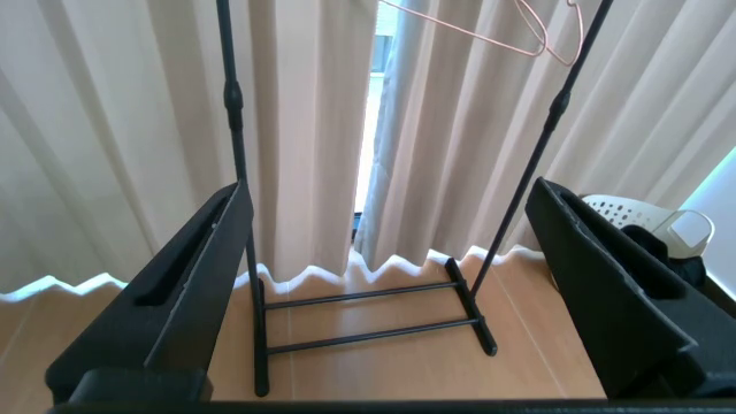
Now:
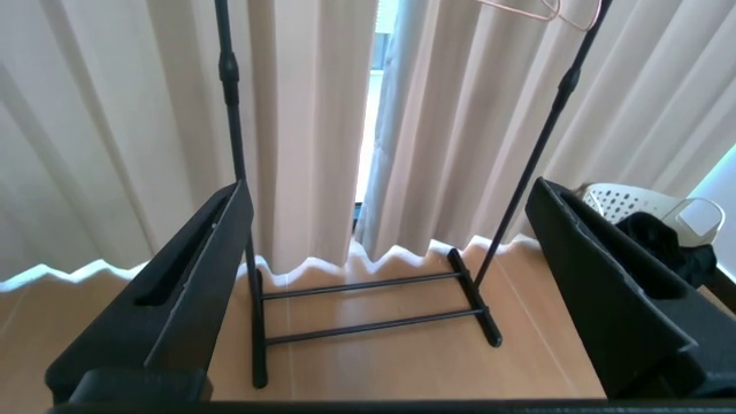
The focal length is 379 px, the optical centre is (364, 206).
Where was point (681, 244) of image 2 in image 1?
[671, 256]
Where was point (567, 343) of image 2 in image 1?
[561, 352]
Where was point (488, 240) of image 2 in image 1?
[484, 251]
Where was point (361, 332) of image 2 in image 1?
[360, 342]
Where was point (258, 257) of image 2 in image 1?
[259, 265]
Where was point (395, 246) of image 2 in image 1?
[393, 256]
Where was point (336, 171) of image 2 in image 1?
[336, 186]
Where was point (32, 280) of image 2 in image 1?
[40, 291]
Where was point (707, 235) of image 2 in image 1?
[698, 246]
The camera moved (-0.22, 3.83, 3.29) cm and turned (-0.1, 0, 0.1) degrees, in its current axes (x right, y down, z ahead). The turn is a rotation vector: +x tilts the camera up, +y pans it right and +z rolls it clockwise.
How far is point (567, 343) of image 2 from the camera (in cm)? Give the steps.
Same point in image 1: (561, 352)
Lens distortion: small
Without the rotation = (561, 352) rotated by (0.1, 0, -0.1) degrees = (561, 351)
Disparity in y = 351 - 343 = 8 px, too small to triangulate
Depth ≈ 125.2 cm
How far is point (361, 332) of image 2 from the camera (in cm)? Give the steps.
Same point in image 1: (360, 342)
Lens distortion: small
Without the rotation = (360, 342) rotated by (0.1, 0, -0.1) degrees = (360, 341)
Disparity in y = 341 - 332 = 9 px, too small to triangulate
Depth ≈ 121.4 cm
